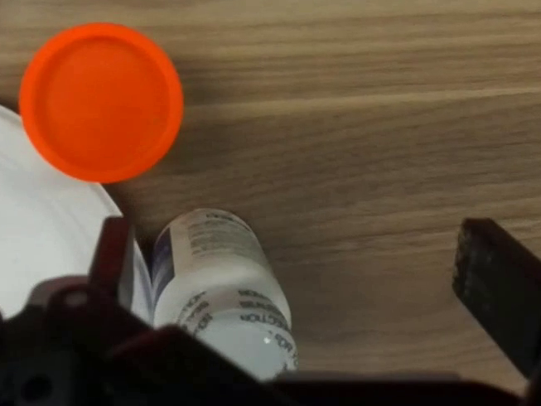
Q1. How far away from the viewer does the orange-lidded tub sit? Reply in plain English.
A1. Roughly 19.2 centimetres from the viewpoint.

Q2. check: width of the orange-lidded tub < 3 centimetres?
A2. Nope.

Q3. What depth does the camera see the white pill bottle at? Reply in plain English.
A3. The depth is 19.0 centimetres.

